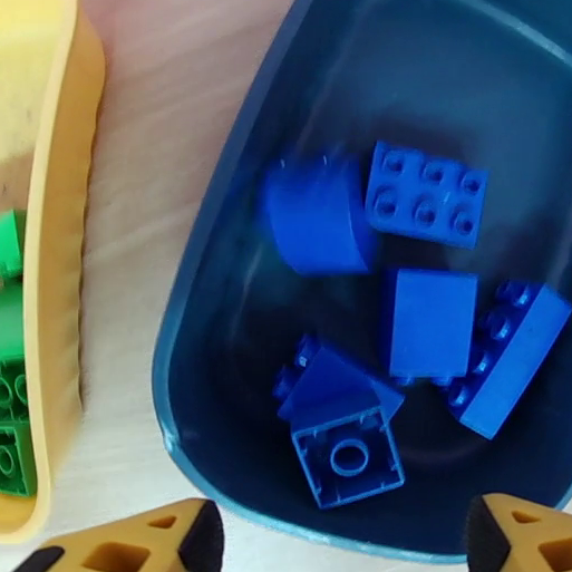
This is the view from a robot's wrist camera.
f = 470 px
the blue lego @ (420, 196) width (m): 0.031
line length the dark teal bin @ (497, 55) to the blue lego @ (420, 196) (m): 0.090
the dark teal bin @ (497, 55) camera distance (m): 0.193
